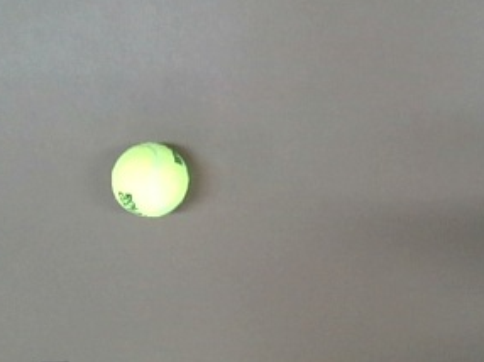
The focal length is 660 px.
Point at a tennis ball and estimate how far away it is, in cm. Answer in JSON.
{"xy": [149, 173], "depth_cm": 58.4}
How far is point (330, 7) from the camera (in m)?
0.618
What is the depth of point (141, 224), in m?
0.644
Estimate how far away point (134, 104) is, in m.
0.628
